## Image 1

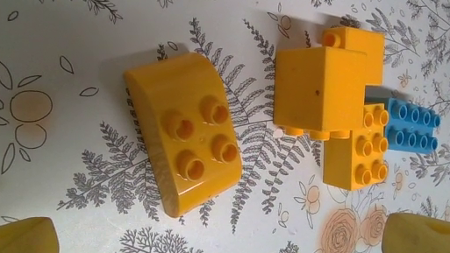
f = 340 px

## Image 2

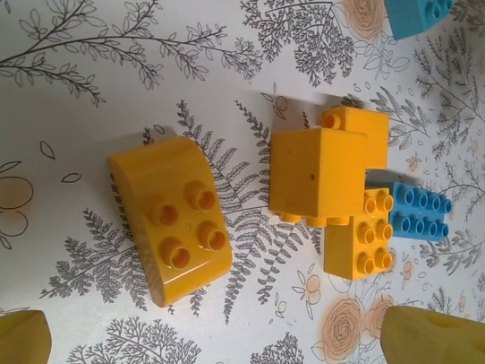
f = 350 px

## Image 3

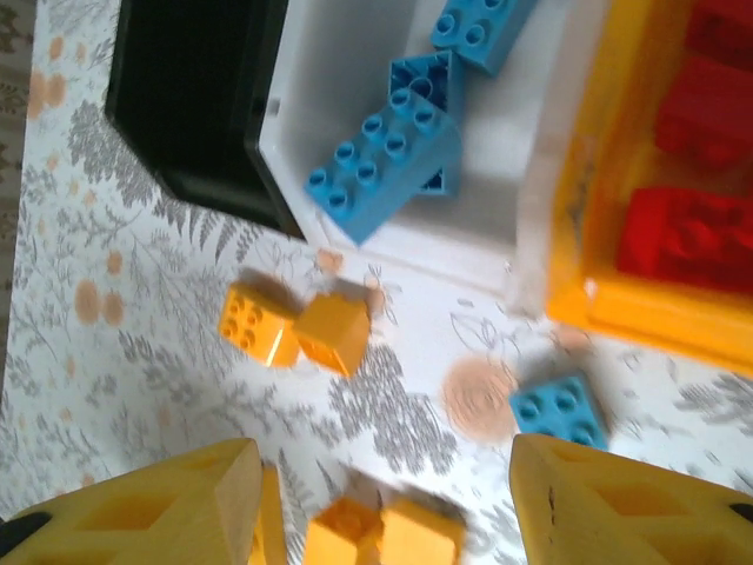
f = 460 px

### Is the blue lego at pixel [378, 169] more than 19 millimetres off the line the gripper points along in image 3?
yes

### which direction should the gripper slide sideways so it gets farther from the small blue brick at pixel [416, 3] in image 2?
left

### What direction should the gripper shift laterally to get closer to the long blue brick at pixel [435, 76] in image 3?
right

